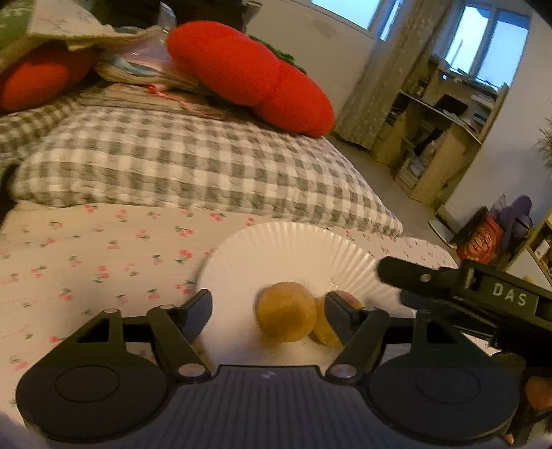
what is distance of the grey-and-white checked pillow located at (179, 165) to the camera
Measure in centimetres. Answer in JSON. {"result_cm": 27.0}
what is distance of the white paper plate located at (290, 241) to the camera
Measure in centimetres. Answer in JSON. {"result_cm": 26.0}
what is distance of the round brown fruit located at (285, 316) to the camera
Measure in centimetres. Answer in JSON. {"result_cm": 18.6}
